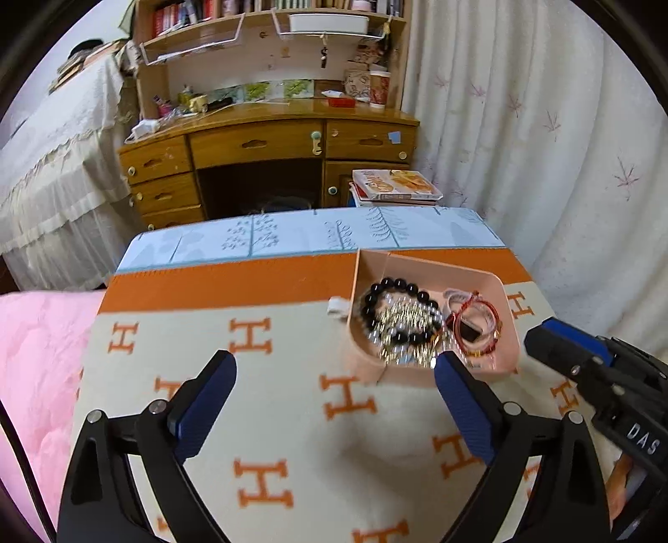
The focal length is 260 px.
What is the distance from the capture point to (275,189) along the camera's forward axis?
1175 mm

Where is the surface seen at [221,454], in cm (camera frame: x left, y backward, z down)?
(9.5, -16.9, 14.7)

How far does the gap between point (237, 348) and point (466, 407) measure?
22.0 centimetres

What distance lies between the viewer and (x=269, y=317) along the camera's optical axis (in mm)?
269

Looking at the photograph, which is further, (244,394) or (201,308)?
(201,308)

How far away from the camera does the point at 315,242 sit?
1.170ft

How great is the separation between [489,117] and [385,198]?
0.379m

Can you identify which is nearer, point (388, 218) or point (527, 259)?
point (388, 218)

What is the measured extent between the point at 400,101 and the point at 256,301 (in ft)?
3.556

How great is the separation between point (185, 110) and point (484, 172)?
128.6cm

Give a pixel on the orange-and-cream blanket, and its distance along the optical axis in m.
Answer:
(259, 418), 0.196 m

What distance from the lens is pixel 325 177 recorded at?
90.7 centimetres

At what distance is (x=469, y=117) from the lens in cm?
57.9

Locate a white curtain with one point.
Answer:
(543, 146)

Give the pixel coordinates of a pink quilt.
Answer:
(38,355)

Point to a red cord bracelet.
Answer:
(464, 324)

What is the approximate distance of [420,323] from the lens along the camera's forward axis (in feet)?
0.798

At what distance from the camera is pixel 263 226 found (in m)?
0.381

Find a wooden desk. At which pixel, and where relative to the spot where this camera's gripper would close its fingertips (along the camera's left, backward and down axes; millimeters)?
(259, 146), offset (258, -657, -515)

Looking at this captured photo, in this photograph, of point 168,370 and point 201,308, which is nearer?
point 168,370

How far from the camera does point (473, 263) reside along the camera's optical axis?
34.2 cm

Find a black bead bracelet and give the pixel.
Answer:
[397,286]

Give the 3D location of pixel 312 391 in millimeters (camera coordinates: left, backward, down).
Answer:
(18, -217, 98)
